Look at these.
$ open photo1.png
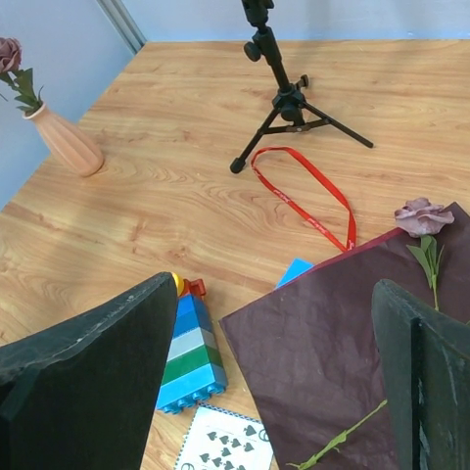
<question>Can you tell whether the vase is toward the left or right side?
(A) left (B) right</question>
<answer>A</answer>
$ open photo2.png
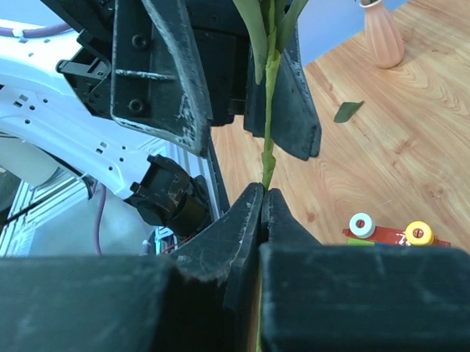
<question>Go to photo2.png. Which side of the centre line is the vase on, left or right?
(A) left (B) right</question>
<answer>B</answer>
